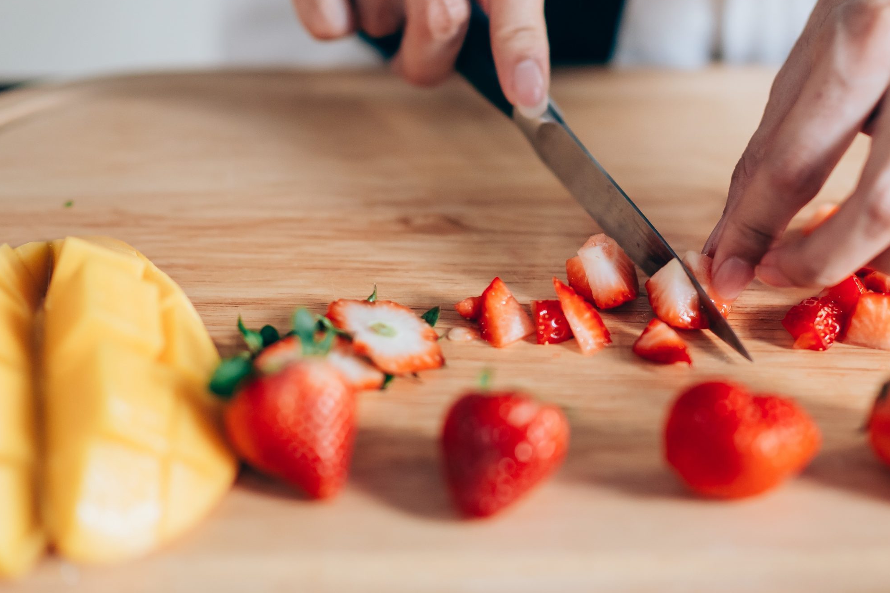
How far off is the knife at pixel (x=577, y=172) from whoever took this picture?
~0.347 metres

